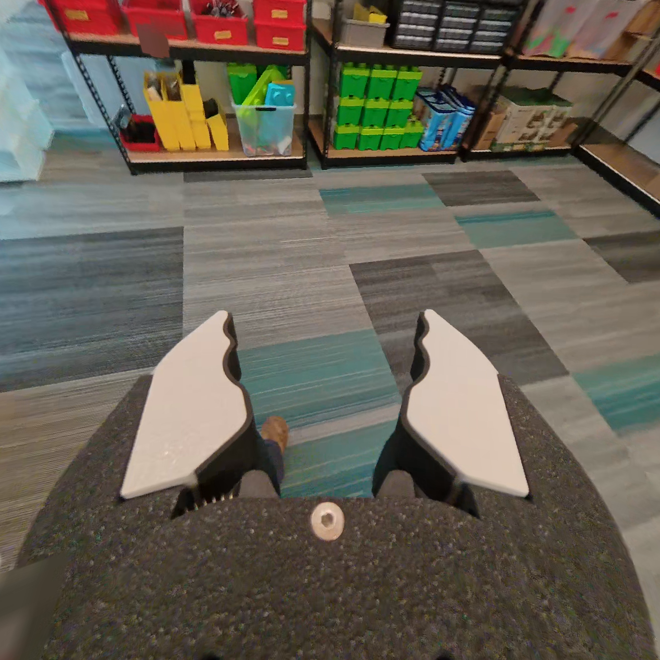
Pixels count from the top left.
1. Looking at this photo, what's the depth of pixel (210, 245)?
Close to 161.0cm.
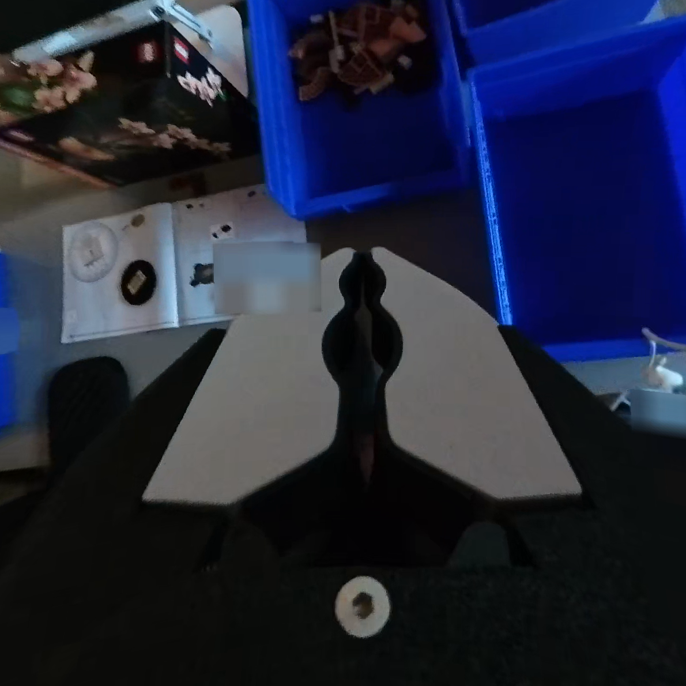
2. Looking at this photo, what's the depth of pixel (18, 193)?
Close to 74.2cm.
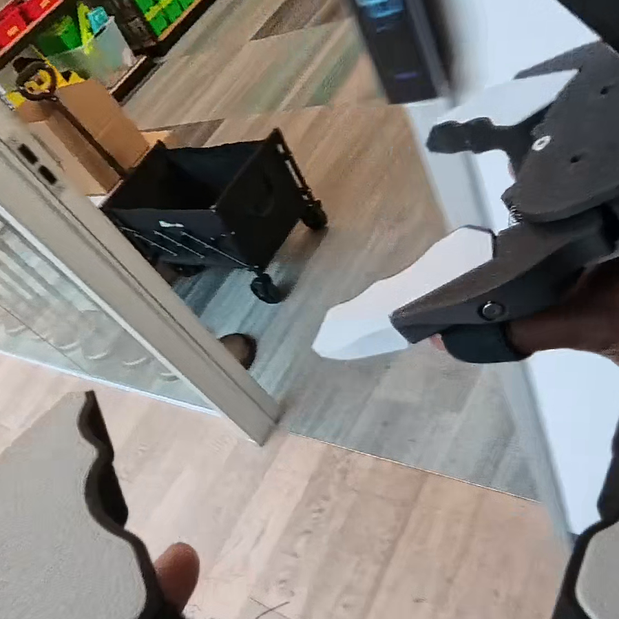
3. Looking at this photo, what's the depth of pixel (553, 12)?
Close to 39.7cm.
